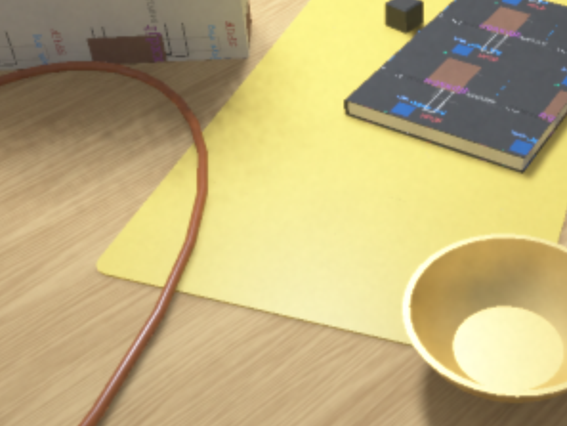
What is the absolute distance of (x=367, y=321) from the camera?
0.488 metres

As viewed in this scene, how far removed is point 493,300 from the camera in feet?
1.580

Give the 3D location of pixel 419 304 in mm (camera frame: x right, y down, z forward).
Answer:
(68, 46, 461)

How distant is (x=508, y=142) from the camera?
57.3cm

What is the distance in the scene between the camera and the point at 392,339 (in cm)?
47.8

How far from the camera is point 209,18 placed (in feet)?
2.232

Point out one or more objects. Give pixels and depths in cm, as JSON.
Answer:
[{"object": "bowl", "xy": [512, 318], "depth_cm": 47.4}, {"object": "cube", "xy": [403, 12], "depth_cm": 69.5}]

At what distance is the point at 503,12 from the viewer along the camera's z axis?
2.285ft

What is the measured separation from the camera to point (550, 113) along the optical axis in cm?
59.2

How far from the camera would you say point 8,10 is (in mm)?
681
